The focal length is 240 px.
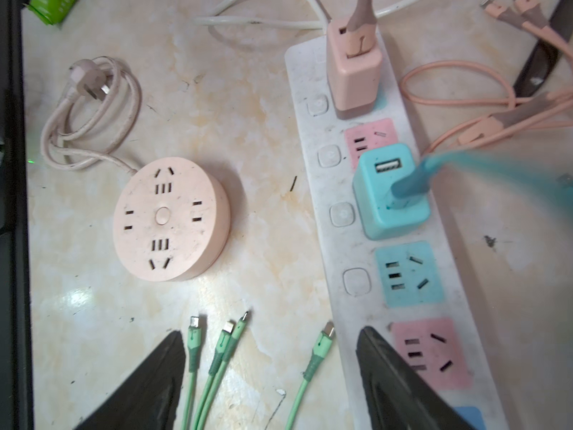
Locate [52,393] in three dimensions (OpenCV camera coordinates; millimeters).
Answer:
(-220, 156, 217)

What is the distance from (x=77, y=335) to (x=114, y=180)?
0.485ft

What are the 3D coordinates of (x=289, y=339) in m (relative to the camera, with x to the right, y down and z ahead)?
(0.002, 0.090, 0.190)

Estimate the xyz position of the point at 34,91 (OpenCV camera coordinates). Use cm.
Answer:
(-34.7, -15.9, 30.4)

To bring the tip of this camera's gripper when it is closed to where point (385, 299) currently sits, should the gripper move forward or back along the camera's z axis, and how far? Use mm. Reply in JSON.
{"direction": "forward", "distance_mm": 60}

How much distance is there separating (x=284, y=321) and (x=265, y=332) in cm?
1.7

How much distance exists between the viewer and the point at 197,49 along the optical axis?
0.26 metres

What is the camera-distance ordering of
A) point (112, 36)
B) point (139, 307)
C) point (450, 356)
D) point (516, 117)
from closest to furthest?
point (516, 117), point (450, 356), point (139, 307), point (112, 36)

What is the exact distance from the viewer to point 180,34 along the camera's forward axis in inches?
10.71

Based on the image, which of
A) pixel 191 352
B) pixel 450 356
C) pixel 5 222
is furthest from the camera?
pixel 5 222

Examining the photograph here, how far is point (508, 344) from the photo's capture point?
167 millimetres

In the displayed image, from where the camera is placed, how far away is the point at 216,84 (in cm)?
24.8

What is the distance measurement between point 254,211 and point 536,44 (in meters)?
0.25

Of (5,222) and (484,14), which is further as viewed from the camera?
(5,222)

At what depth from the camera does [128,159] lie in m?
0.25

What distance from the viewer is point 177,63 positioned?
264 mm

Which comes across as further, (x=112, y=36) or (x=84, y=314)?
(x=112, y=36)

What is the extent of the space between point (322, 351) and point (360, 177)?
4.71 inches

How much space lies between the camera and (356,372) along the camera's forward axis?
0.496 feet

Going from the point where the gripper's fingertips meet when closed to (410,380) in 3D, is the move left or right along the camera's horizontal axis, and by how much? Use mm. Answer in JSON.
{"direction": "right", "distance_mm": 42}

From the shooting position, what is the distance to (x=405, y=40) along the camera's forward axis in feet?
0.72

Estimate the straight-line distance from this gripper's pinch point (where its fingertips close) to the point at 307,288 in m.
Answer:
0.10

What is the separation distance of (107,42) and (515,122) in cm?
42.1

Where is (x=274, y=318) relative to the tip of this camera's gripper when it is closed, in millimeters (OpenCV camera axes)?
(-5, 29, 98)

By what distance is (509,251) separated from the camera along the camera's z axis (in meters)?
0.18

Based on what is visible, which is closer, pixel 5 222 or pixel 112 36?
pixel 5 222

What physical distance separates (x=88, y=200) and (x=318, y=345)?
0.27 meters
